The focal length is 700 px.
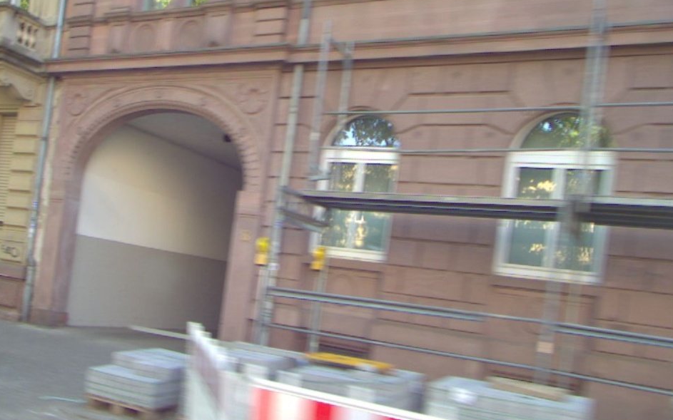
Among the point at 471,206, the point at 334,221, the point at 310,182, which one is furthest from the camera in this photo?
the point at 334,221

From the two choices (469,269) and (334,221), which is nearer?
(469,269)

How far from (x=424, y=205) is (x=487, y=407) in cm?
288

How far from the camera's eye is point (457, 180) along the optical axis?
9.31 metres

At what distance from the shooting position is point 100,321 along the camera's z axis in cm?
1309

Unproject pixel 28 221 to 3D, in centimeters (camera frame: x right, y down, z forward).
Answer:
(-558, 17, 1222)

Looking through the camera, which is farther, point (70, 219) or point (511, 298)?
point (70, 219)

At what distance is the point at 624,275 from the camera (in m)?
8.38

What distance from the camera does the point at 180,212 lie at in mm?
15368

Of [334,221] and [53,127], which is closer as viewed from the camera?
[334,221]

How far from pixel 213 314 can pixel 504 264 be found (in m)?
9.22

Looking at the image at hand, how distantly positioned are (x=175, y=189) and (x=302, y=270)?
19.7 feet

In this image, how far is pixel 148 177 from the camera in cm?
1429

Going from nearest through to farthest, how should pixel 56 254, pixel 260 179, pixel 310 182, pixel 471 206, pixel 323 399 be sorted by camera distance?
pixel 323 399 → pixel 471 206 → pixel 310 182 → pixel 260 179 → pixel 56 254

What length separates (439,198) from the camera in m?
7.89

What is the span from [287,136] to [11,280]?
19.6 feet

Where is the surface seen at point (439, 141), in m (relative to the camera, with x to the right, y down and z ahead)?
(1.29, -0.83, 9.52)

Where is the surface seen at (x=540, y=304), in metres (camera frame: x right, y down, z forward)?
(2.42, 1.11, 8.81)

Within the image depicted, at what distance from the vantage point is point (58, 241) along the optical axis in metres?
11.9

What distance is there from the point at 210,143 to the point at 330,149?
4.75 m

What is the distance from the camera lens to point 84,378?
27.0 ft

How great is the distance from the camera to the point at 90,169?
41.9ft

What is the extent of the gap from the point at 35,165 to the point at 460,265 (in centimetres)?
786
